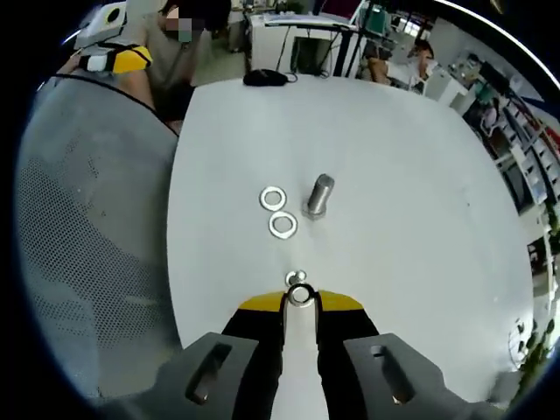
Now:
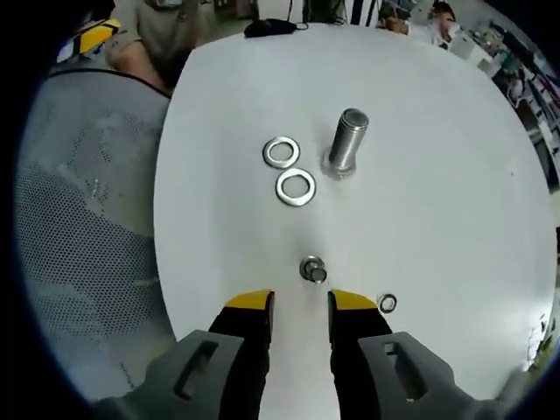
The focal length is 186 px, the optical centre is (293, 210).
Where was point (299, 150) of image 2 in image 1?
[286, 197]
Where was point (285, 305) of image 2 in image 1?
hidden
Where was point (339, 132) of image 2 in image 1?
[315, 189]
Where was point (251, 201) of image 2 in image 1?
[250, 234]
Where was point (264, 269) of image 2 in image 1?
[259, 283]
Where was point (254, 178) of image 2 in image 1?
[252, 217]
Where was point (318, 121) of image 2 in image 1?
[300, 174]
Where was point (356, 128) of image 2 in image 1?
[326, 187]
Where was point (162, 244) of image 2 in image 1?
[173, 262]
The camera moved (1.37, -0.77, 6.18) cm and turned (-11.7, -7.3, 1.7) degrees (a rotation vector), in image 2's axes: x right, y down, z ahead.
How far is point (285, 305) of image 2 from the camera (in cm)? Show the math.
In image 1: hidden, so can't triangulate
Depth: about 13.9 cm
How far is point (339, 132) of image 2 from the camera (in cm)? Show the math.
In image 1: (315, 189)
Lens distortion: too large to triangulate
Depth: about 11.6 cm
